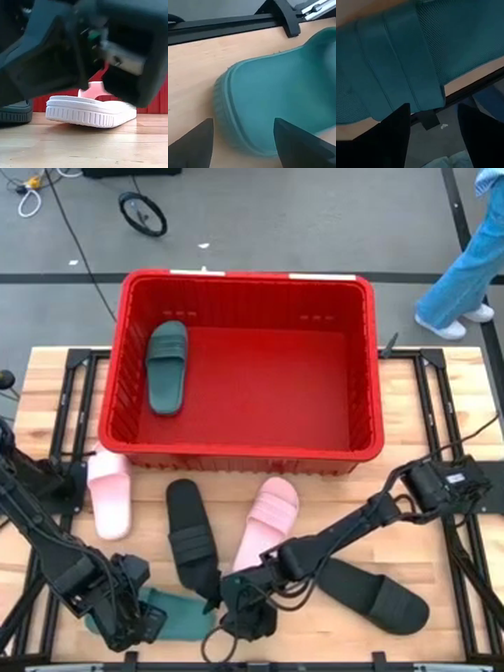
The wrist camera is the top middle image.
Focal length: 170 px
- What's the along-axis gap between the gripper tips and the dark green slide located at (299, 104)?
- Close to 4 centimetres.
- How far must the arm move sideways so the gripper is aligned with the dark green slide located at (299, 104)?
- About 5 centimetres right, I think.
